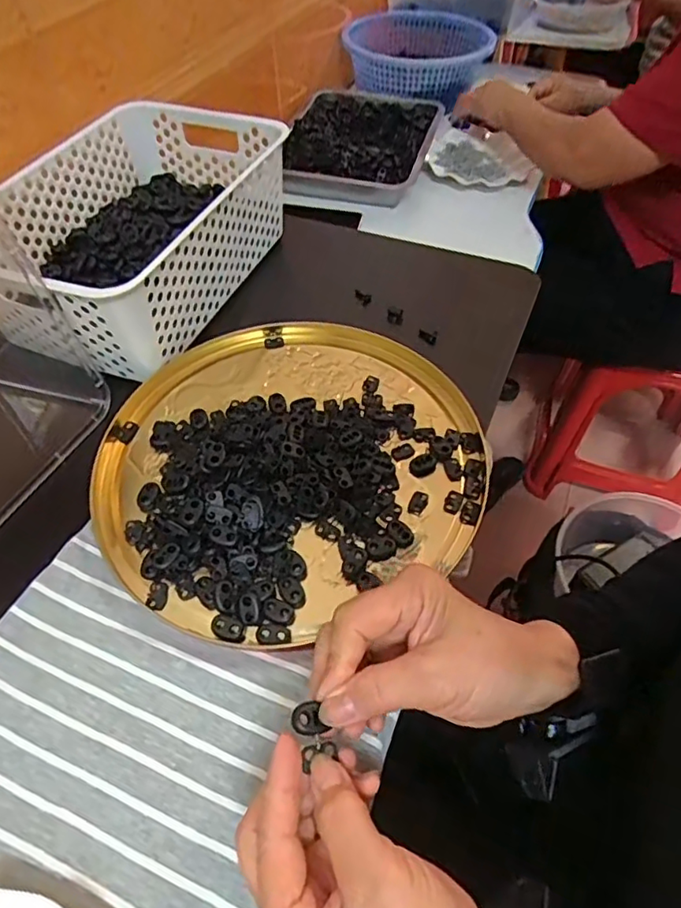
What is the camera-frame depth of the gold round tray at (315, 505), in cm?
44.2
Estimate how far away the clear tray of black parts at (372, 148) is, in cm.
94.4
